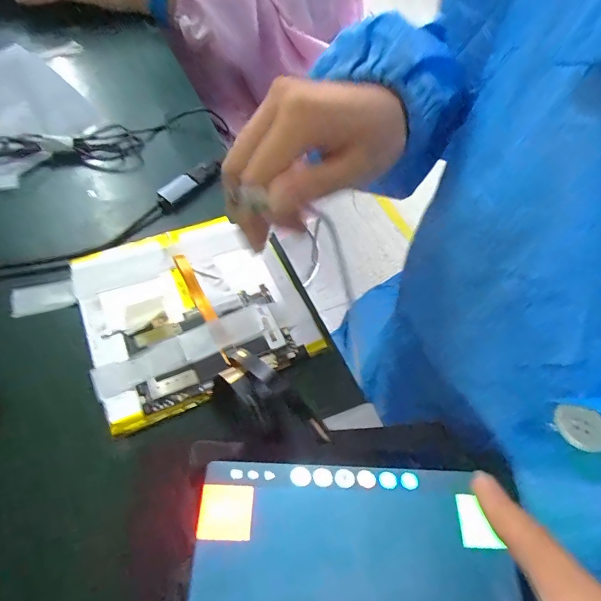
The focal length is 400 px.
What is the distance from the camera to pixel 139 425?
0.696ft

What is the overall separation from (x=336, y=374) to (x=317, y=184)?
0.113 metres

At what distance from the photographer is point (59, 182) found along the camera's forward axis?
0.315m

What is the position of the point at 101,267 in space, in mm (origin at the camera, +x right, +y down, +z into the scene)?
(-130, -22, 261)

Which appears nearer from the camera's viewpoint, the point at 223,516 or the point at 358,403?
the point at 223,516

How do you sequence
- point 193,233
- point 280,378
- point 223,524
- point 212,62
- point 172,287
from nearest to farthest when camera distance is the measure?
point 223,524, point 280,378, point 172,287, point 193,233, point 212,62

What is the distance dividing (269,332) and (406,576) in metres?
0.137

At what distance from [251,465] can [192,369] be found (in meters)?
0.070

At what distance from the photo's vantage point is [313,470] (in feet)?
0.597

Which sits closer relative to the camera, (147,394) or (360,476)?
(360,476)

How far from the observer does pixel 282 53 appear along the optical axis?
0.553 metres

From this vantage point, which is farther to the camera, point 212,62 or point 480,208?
point 212,62

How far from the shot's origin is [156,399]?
0.216m

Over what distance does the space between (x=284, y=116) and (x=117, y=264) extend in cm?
15.2

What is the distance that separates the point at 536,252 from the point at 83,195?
324 millimetres

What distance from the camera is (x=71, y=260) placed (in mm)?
262

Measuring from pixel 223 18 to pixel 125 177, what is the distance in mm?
245

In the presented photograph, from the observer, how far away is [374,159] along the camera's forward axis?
0.639 ft

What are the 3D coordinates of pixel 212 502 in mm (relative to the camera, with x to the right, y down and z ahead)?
(-38, 87, 172)

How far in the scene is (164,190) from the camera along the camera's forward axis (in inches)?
11.66

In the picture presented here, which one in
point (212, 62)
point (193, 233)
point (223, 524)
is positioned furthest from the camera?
point (212, 62)

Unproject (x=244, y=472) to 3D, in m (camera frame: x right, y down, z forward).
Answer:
(-0.025, 0.077, 0.179)

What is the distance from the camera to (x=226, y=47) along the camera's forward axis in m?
0.469
